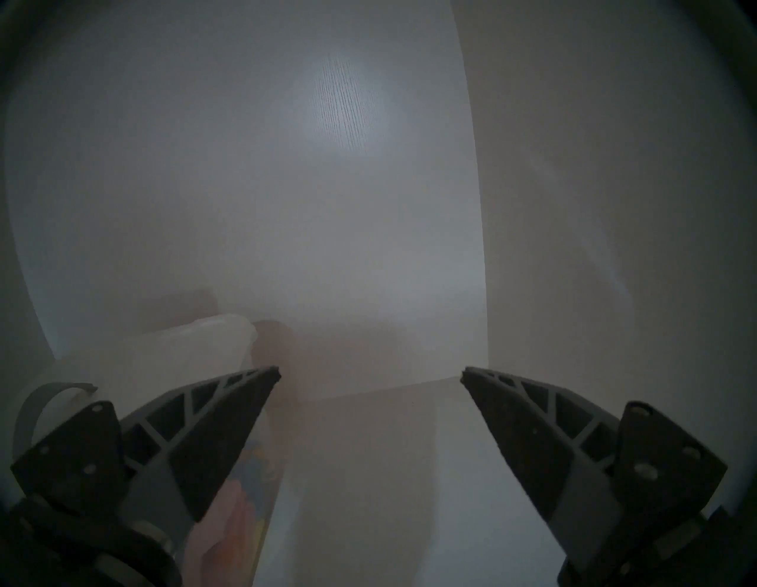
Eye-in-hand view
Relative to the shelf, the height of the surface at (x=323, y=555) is 0.0 cm.
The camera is 34.6 cm above the shelf.
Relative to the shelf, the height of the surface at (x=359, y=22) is 62.0 cm.
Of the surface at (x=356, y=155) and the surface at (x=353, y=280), the surface at (x=353, y=280) is lower.
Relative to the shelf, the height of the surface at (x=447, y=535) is 0.0 cm.
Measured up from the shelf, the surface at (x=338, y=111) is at 49.4 cm.
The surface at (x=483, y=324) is 10.4 cm above the shelf.
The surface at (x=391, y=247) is 27.6 cm above the shelf.
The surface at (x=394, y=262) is 25.1 cm above the shelf.
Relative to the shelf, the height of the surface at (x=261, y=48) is 61.2 cm.
